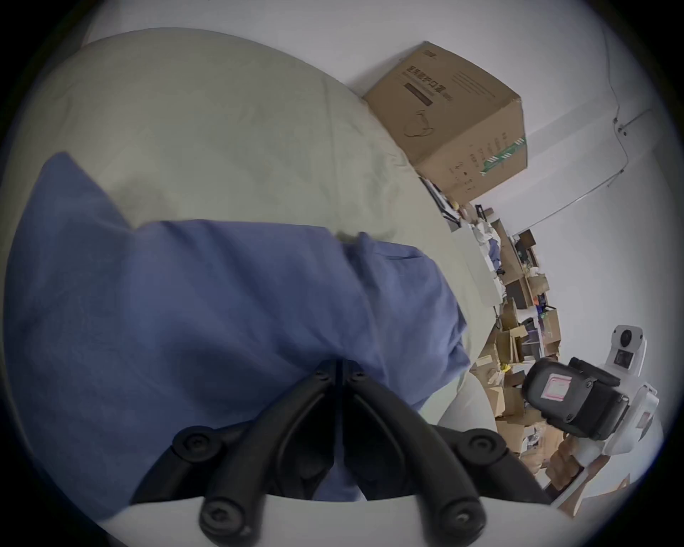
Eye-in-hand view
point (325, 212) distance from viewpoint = 0.192m
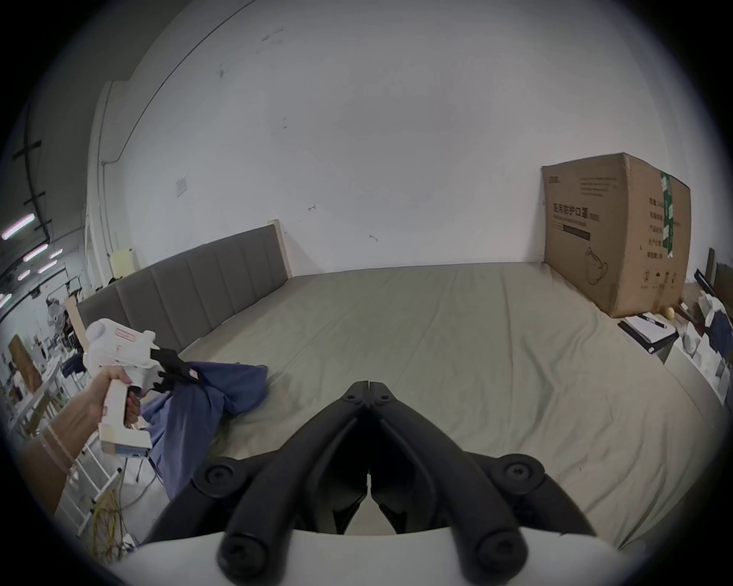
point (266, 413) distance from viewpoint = 0.361m
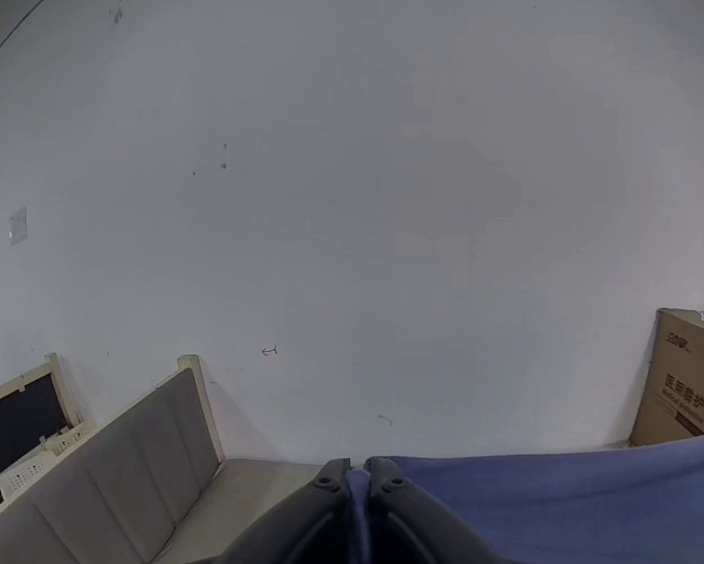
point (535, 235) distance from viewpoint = 0.758m
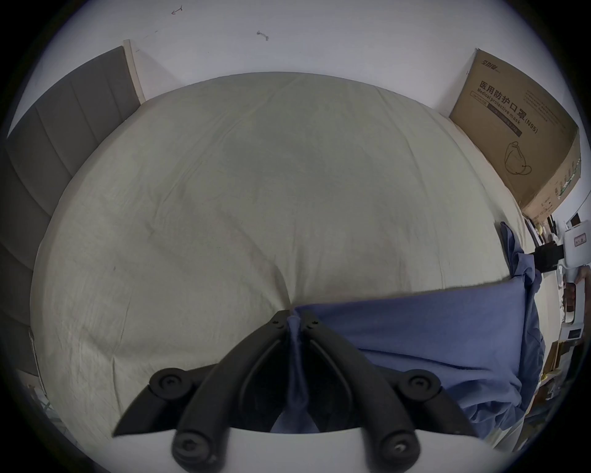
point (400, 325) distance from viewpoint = 0.110m
